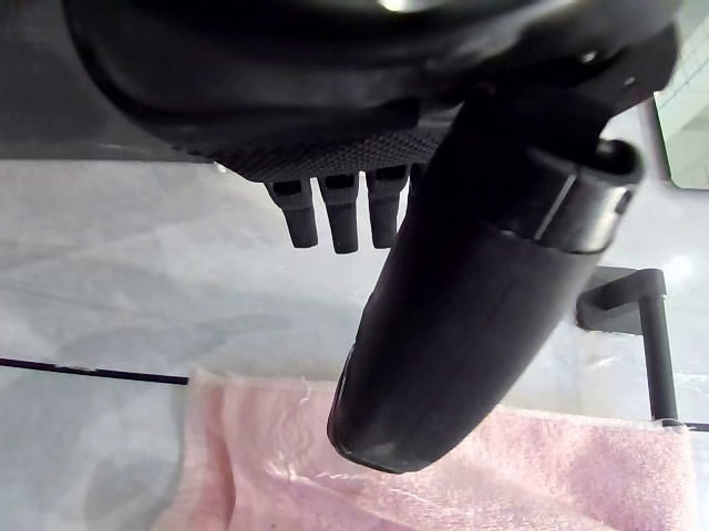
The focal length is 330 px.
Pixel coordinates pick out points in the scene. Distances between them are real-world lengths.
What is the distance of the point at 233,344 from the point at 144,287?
0.09 metres

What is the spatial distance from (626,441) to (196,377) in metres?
0.30

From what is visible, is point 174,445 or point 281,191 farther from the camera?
point 174,445

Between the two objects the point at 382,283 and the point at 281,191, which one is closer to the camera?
the point at 382,283

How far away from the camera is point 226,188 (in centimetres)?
30.7

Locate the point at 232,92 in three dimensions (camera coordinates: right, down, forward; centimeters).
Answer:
(-1.9, -2.6, 4.7)

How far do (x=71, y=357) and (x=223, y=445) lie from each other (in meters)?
0.15

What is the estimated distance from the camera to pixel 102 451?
0.24m

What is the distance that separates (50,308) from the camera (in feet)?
0.90

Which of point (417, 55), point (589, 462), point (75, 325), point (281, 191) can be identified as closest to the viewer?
point (417, 55)

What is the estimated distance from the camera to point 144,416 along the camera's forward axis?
0.25 metres

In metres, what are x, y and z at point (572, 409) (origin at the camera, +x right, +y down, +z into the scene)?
(0.159, 0.103, 0.268)

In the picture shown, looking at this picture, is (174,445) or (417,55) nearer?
(417,55)

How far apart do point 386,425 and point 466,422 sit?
14 mm

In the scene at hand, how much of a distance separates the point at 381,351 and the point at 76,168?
391 millimetres

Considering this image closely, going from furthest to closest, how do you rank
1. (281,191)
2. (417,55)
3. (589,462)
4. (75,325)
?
(75,325)
(589,462)
(281,191)
(417,55)

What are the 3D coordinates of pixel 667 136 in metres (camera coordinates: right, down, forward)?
(0.298, -0.145, 0.337)

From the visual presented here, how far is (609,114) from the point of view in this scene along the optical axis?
4.5cm

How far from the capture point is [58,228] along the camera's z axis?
0.964 feet

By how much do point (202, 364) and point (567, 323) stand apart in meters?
0.30

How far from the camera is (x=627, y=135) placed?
1.146 ft

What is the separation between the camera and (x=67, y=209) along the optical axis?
29.9cm

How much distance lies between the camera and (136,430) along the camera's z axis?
9.67 inches
